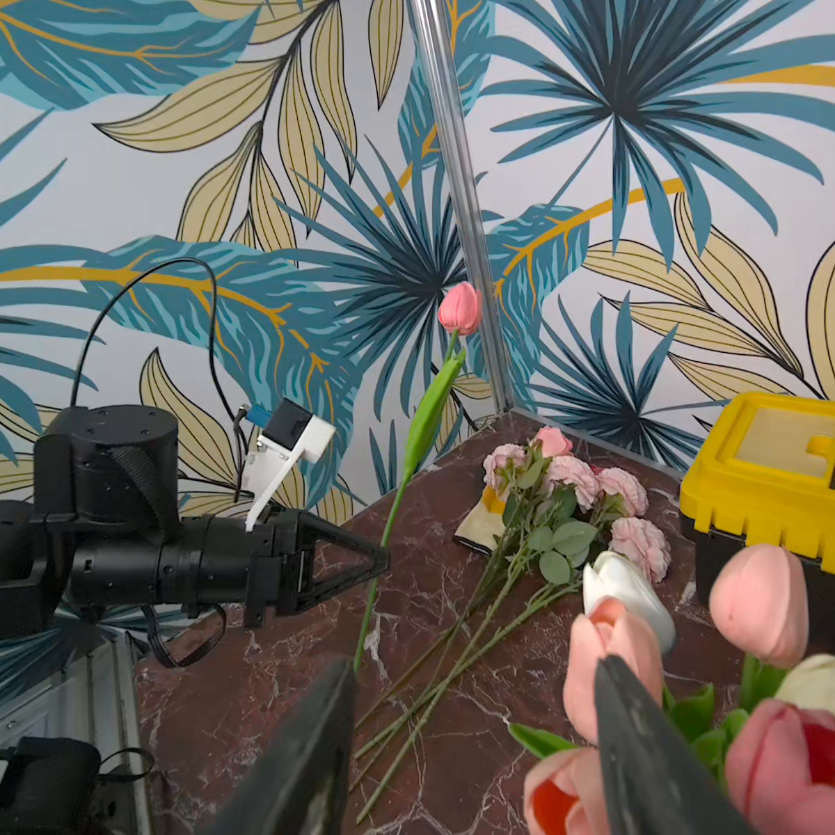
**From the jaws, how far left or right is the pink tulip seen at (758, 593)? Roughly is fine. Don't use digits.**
one hundred ten millimetres right

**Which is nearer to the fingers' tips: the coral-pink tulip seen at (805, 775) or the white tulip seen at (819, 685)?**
the coral-pink tulip

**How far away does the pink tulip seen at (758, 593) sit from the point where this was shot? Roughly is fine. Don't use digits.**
one hundred eighty-two millimetres

